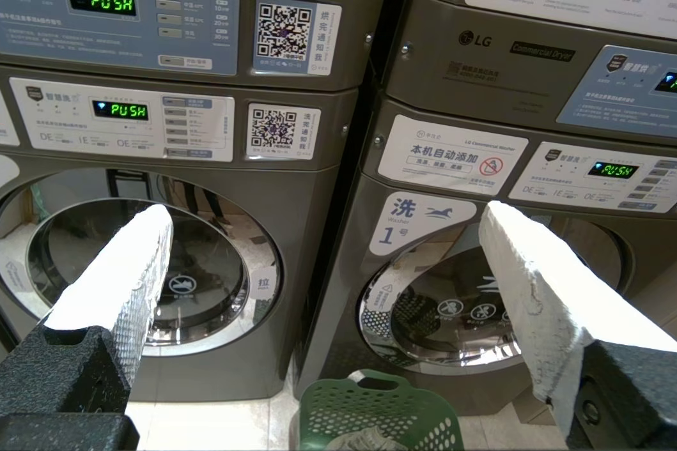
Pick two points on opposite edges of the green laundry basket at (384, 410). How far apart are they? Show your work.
Real size ≈ 38.5 cm
Endpoints: (298, 410), (454, 410)
Size in the image = 454 − 298 = 156 px
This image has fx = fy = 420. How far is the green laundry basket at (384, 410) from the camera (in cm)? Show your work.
Depth = focal length × real size ÷ size in the image = 420 × 38.5 ÷ 156 = 103.7 cm
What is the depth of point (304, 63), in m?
0.540
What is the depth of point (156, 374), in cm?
109.5
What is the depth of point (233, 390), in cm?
120.2
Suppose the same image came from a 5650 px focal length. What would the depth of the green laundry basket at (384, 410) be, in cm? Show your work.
Depth = focal length × real size ÷ size in the image = 5650 × 38.5 ÷ 156 = 1394.4 cm
